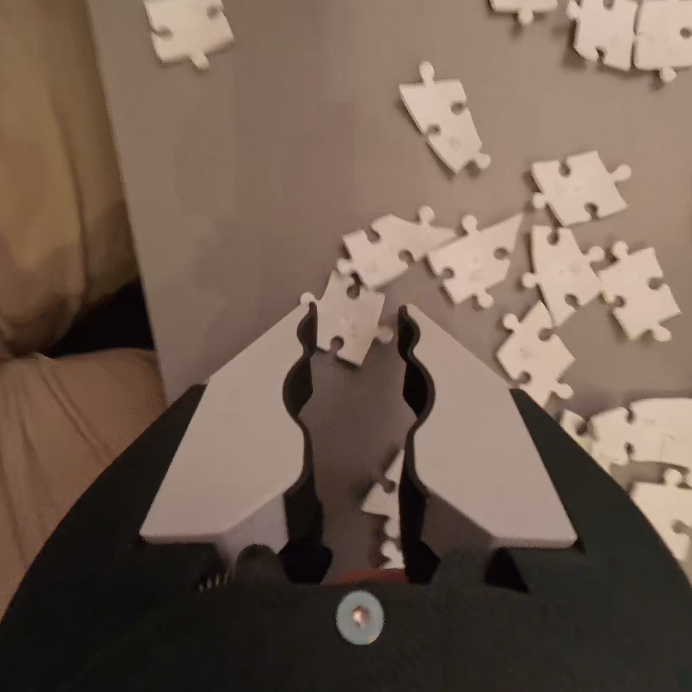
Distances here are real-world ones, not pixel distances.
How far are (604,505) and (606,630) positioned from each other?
0.021m

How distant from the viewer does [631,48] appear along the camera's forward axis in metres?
0.158

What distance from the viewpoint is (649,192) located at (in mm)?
158

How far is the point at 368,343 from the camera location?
15.6cm

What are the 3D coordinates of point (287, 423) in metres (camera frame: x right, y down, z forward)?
(-0.012, 0.016, 0.083)

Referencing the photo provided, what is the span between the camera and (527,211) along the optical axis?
158mm

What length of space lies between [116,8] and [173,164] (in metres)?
0.068

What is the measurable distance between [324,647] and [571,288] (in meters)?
0.153

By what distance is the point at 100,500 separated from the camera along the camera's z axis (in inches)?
2.71

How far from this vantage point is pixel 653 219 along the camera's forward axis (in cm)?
15.7

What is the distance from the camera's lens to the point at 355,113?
0.161m

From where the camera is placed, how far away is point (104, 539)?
0.063 m

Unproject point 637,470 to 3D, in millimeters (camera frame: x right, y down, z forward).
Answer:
(116, 50, 153)

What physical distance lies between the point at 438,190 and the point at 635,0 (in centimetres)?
11.7

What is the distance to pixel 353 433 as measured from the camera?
155mm

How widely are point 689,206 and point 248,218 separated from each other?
18.0cm

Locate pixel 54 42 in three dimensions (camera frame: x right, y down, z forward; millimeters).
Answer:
(-162, -170, 226)

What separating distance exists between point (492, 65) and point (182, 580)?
0.200 metres
